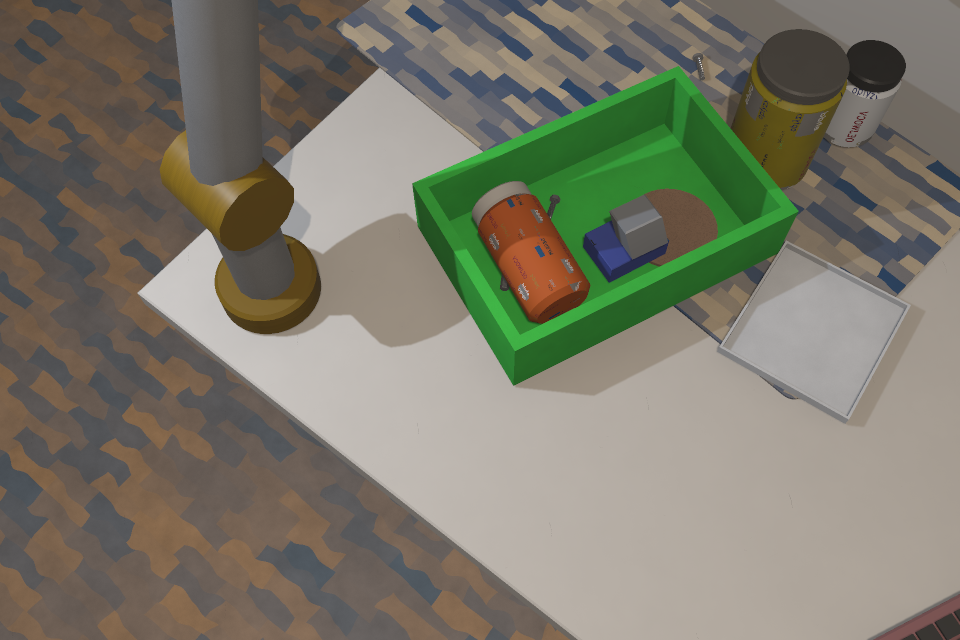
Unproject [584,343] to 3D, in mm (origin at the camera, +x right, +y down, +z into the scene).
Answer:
(97, 22, 903)

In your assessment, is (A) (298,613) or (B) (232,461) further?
(B) (232,461)

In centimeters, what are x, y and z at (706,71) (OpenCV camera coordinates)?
(25.0, -27.4, 107.2)

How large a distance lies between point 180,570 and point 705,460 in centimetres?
119.6

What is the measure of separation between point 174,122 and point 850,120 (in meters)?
1.657

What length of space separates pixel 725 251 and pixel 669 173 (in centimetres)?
15.0

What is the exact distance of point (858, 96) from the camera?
3.117 feet

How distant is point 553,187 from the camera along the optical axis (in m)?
1.001

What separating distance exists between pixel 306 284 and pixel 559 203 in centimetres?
27.0

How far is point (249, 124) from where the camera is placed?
0.722 metres

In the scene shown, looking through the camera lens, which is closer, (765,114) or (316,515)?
(765,114)

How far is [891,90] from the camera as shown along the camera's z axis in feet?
3.111

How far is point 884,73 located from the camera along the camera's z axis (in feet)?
3.072

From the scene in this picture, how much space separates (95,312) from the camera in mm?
1994

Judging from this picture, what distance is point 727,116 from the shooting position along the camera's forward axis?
104.3 cm

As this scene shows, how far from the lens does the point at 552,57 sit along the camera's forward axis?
108.5 centimetres

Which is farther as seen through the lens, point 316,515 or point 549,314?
point 316,515

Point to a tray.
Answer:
(815, 331)
